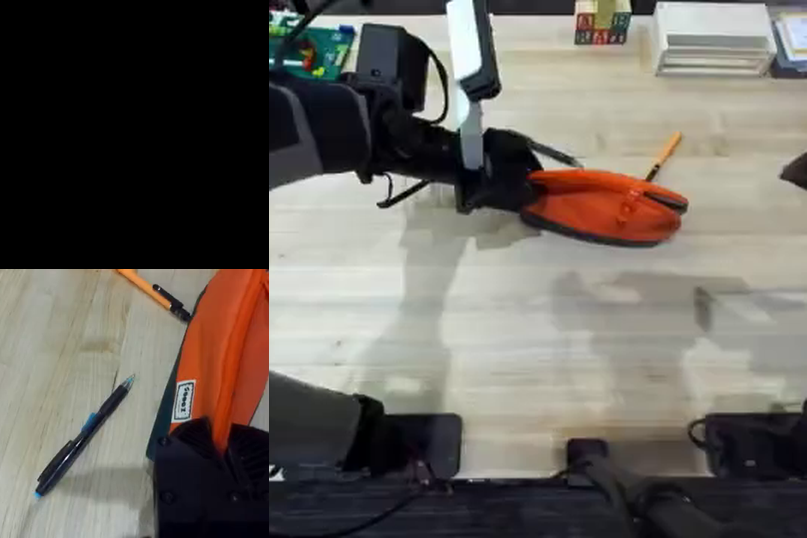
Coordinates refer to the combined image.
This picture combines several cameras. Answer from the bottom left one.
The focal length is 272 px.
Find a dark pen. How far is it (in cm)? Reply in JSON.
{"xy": [86, 435], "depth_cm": 26.1}
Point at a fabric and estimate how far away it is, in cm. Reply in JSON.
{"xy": [234, 359], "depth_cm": 19.1}
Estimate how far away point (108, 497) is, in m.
0.25
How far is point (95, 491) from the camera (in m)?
0.25
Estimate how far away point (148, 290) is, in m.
0.32
